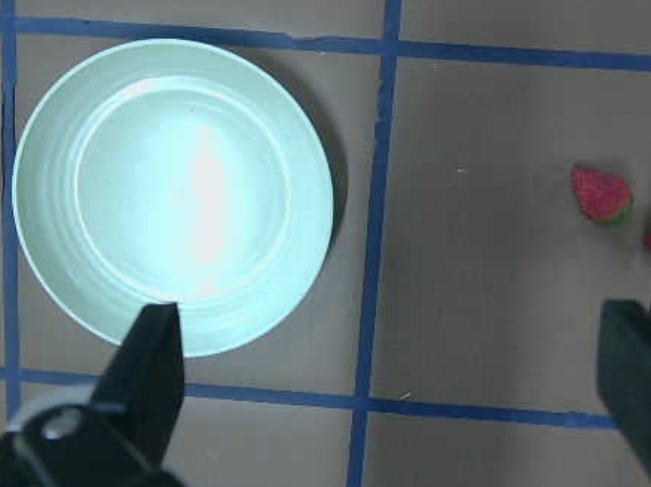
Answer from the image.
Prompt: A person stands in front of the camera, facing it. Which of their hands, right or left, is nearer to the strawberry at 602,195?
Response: left

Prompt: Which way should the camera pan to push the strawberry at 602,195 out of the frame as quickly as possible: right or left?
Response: left

